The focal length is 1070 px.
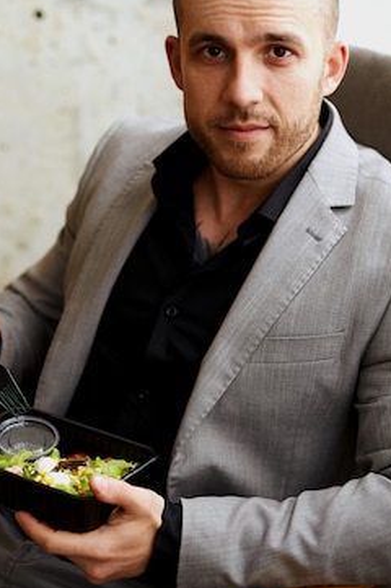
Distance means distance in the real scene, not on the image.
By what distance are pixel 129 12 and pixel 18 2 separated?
0.26 meters

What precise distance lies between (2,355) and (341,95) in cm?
67

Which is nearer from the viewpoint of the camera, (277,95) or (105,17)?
(277,95)

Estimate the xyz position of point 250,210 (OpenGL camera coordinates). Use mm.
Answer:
(78, 118, -1532)

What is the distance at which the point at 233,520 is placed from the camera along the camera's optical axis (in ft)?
4.19

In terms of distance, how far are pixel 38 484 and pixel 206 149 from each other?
0.53 meters

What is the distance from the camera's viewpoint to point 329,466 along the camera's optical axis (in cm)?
142

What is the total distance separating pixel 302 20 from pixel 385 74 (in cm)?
30

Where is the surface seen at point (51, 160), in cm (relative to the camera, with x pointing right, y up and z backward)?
(-36, 33, -265)

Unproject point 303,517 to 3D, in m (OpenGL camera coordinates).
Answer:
(0.13, -0.26, -1.26)

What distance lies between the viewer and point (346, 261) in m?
1.35

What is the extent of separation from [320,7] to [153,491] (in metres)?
0.66

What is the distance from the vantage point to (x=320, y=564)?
4.06ft

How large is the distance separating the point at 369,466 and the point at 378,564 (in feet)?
0.40

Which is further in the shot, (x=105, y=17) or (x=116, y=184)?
(x=105, y=17)

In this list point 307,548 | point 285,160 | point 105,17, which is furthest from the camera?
point 105,17

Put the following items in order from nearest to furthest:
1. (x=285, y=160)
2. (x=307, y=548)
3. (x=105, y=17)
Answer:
1. (x=307, y=548)
2. (x=285, y=160)
3. (x=105, y=17)

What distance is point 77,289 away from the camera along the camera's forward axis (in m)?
1.60

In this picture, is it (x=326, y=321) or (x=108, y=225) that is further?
(x=108, y=225)

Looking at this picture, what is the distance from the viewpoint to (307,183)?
4.61 ft

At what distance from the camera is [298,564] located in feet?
4.06

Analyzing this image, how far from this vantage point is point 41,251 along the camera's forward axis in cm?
276

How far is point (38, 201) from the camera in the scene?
2689 mm
